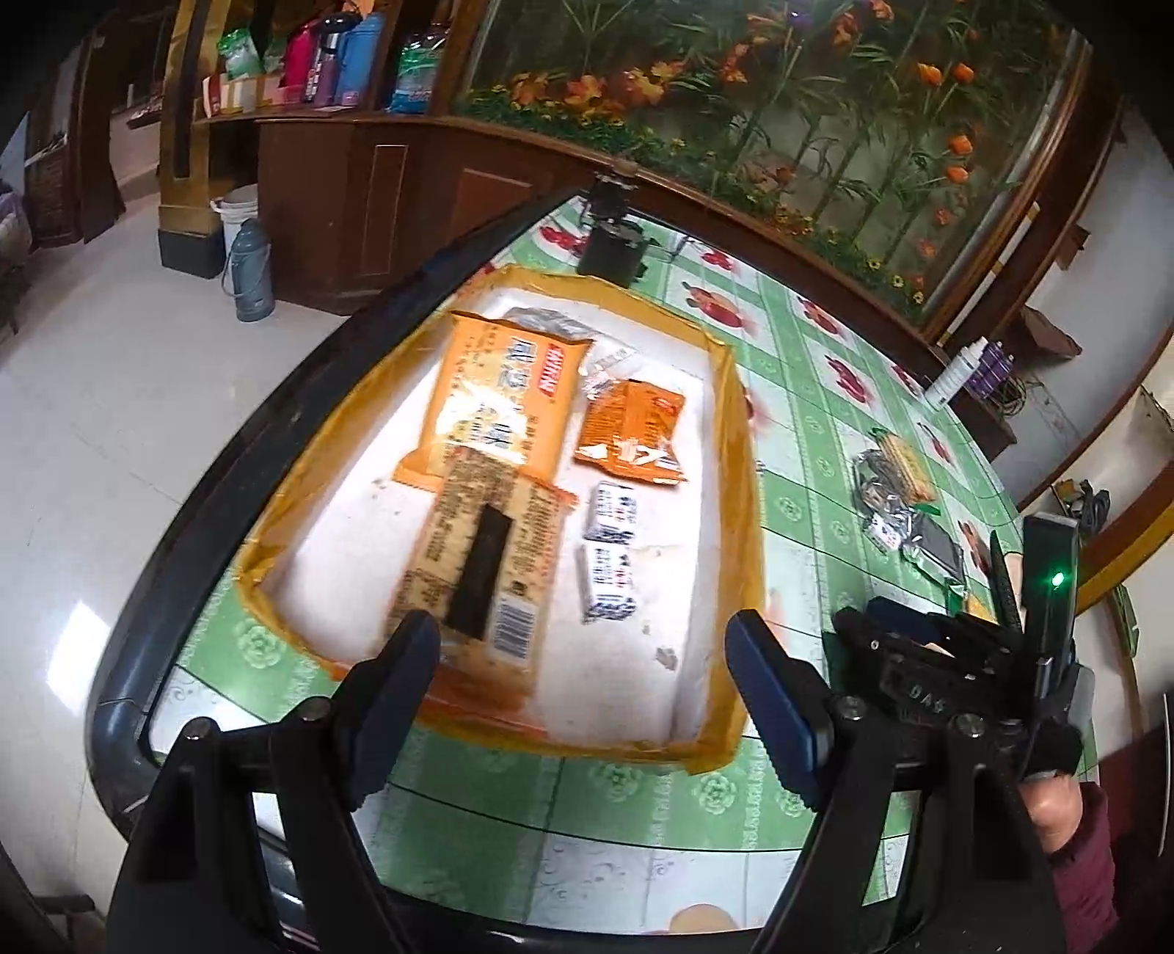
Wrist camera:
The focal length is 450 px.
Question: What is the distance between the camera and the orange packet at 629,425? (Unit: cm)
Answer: approximately 26.5 cm

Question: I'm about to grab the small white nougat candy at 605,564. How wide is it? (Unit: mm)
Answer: approximately 23 mm

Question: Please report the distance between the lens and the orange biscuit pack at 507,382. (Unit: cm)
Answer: approximately 22.0 cm

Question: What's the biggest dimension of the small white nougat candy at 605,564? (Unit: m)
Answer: approximately 0.035 m

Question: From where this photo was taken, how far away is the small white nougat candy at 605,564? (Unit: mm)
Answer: approximately 202 mm

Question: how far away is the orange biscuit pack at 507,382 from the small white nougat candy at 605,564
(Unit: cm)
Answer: approximately 10.2 cm

